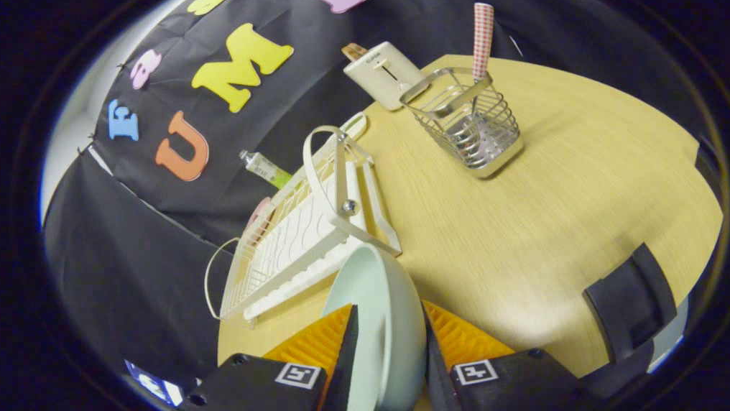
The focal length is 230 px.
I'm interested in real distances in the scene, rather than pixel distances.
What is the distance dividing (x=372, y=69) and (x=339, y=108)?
35.3 cm

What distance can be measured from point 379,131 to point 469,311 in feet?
1.521

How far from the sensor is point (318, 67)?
617mm

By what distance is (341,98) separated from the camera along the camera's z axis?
709 millimetres

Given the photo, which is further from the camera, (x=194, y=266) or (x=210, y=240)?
(x=210, y=240)

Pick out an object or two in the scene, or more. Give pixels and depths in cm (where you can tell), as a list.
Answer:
- black strap-like clamp (631, 302)
- small green-and-white tube (266, 168): 61.1 cm
- silver wire basket (470, 124)
- pale mint round plate (380, 332)
- pale wooden desk (532, 238): 14.4 cm
- cream toaster (384, 73): 41.0 cm

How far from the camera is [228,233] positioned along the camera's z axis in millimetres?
1104

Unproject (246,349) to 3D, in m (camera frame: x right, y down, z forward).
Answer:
(-0.293, 0.380, 0.384)

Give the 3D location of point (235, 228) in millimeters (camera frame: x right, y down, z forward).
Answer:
(-699, 129, 1096)

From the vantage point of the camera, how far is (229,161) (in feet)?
2.730

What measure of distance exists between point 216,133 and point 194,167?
0.758 feet

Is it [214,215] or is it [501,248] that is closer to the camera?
[501,248]

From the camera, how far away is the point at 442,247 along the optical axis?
0.680 feet

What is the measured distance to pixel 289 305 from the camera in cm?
34.1

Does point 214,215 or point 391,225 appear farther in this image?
point 214,215

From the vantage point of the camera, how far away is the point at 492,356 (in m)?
0.063

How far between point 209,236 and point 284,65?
0.992 meters

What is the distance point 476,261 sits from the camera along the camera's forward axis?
172 mm
